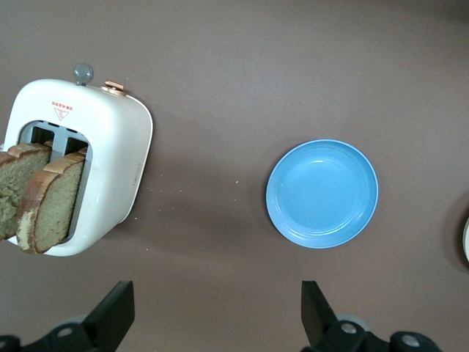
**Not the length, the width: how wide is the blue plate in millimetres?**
199

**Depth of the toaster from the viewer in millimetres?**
333

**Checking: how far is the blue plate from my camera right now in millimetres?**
518

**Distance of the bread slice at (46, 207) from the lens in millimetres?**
297

